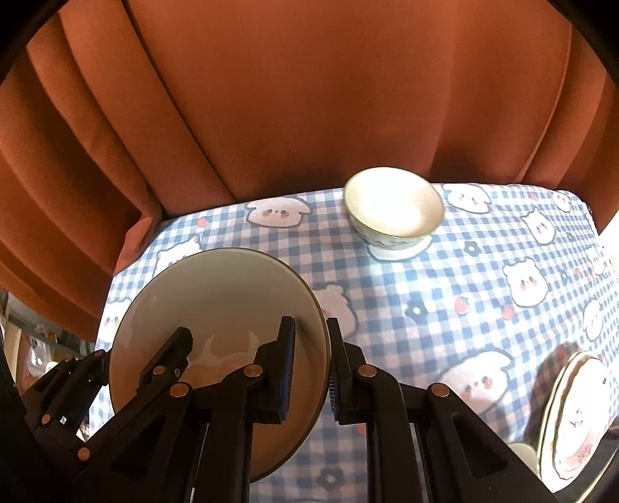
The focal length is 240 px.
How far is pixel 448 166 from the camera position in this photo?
13.28 inches

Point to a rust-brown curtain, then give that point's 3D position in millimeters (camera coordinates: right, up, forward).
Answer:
[310,97], at (3, 206, 240)

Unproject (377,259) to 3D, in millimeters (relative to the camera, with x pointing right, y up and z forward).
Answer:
(91, 8, 300)

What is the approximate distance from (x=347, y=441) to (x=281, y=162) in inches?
14.56

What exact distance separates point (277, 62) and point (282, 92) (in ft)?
0.138

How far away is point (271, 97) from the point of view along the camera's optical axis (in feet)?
0.772

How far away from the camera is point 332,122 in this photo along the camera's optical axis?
0.275 m

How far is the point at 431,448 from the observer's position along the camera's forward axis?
0.158 ft

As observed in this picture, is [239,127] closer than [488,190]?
Yes

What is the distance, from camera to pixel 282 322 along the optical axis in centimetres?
10.8

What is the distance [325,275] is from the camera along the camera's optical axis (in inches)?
11.70

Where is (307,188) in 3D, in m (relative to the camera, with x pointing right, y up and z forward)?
(-0.001, 0.128, 0.385)

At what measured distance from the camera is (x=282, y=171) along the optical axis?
0.349 meters

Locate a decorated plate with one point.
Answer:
[577, 418]

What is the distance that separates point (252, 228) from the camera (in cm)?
35.4

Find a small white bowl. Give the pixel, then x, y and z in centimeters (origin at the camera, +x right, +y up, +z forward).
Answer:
(395, 205), at (12.2, 8.3, 31.0)

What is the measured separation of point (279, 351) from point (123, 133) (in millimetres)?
327

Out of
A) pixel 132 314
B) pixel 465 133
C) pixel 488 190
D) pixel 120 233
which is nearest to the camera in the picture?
pixel 132 314

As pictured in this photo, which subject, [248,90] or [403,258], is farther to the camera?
[403,258]

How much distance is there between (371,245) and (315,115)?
19.0cm
